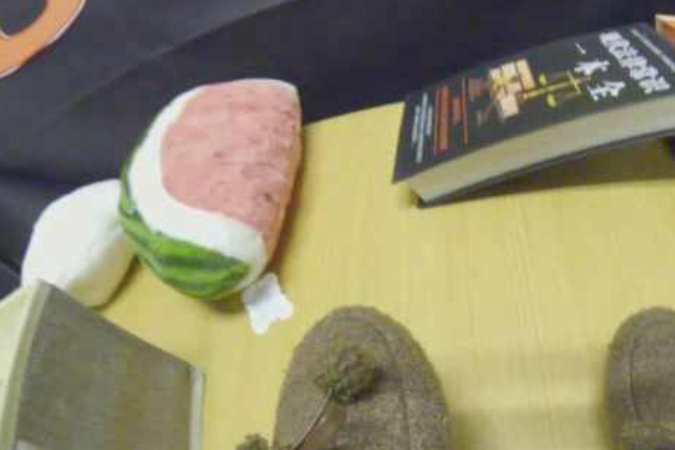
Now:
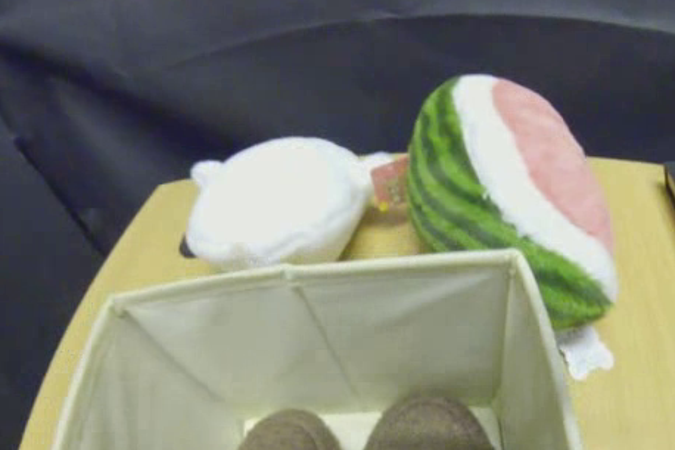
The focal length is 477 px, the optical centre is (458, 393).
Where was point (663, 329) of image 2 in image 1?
[353, 268]
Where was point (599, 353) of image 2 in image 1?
[279, 304]
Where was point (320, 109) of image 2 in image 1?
hidden
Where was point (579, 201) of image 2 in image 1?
[200, 185]
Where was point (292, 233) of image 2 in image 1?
[76, 266]
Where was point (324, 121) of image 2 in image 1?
hidden
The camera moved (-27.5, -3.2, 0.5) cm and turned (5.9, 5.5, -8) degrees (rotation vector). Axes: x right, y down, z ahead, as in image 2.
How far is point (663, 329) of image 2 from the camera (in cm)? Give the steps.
Match in image 1: (353, 268)
Lens distortion: too large to triangulate
Depth by eye ≈ 36.2 cm
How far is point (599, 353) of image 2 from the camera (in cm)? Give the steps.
Match in image 1: (279, 304)
Lens distortion: too large to triangulate
Depth by eye ≈ 35.0 cm
